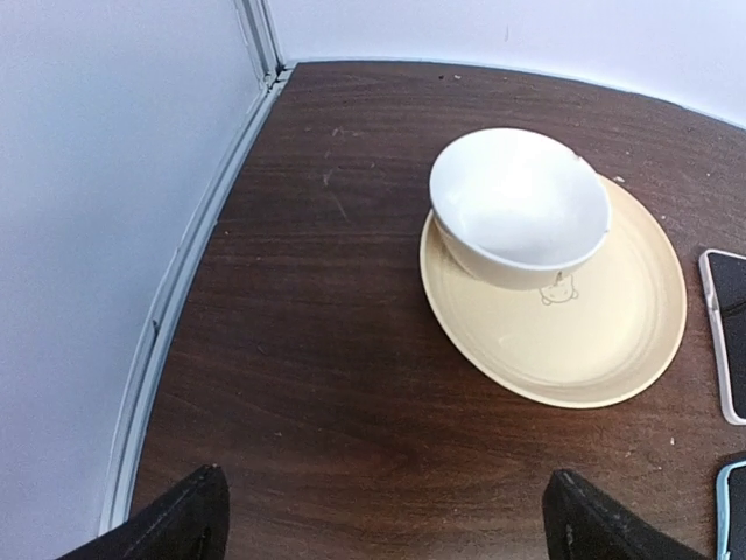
> How far is it from the fingertips to the phone at (720, 268)?
A: 553 millimeters B: 338 millimeters
B
